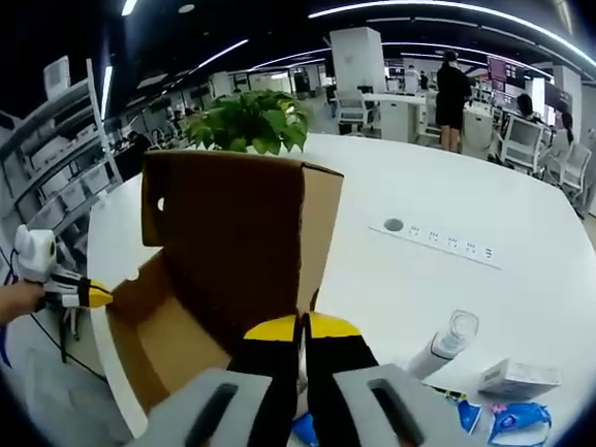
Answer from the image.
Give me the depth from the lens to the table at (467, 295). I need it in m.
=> approximately 0.25m
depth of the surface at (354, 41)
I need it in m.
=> approximately 3.70m
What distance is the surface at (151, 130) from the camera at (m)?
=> approximately 4.64m
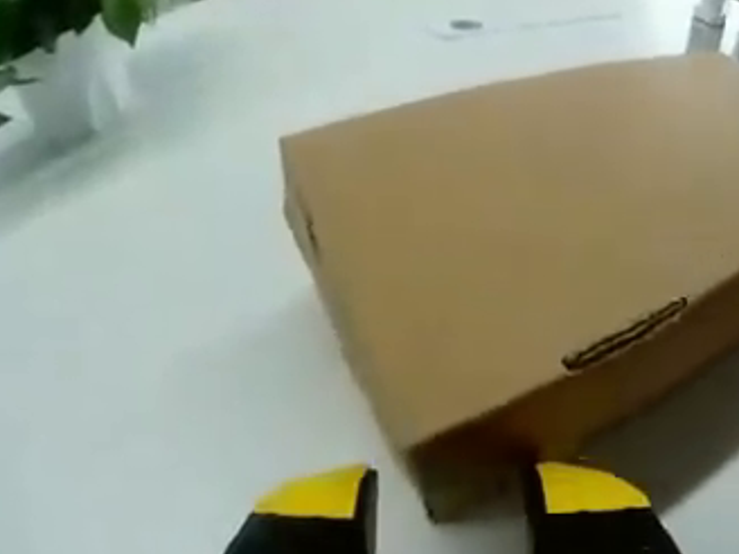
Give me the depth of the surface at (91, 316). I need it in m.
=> approximately 0.28m
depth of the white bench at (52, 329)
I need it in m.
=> approximately 0.28m
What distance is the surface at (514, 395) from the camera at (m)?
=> approximately 0.10m
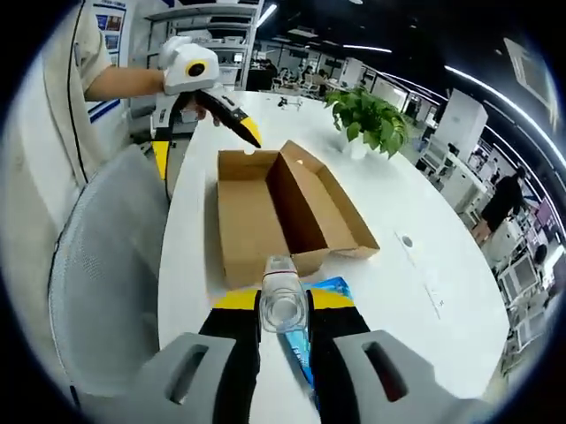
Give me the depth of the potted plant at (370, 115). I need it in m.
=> approximately 0.56m
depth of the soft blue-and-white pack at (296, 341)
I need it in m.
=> approximately 0.21m
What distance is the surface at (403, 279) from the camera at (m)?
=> approximately 0.35m
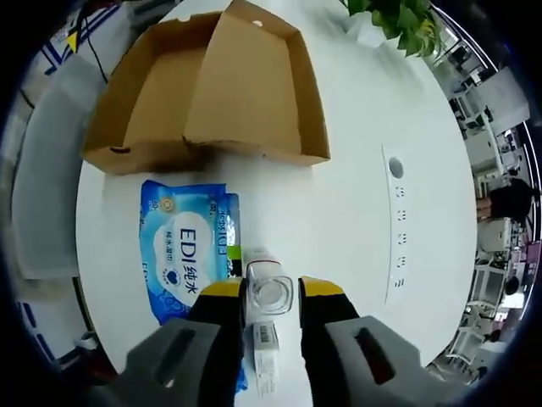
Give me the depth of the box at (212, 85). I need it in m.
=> approximately 0.16m
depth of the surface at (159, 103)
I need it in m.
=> approximately 0.22m
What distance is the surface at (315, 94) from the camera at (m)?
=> approximately 0.22m
